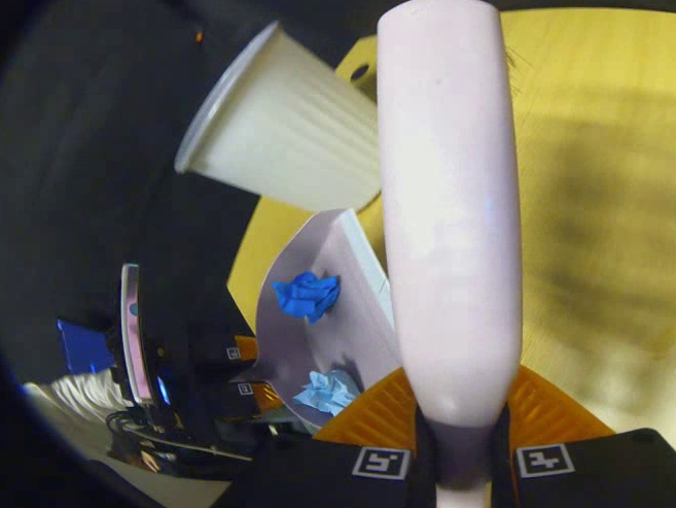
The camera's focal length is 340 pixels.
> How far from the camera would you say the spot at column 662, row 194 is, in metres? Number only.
0.19
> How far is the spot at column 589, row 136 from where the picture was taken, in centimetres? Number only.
26
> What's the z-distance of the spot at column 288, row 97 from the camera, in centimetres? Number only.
33
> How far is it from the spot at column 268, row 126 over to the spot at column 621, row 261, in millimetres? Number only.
403
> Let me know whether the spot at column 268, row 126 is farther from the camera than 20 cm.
yes
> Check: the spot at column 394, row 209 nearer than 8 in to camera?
yes
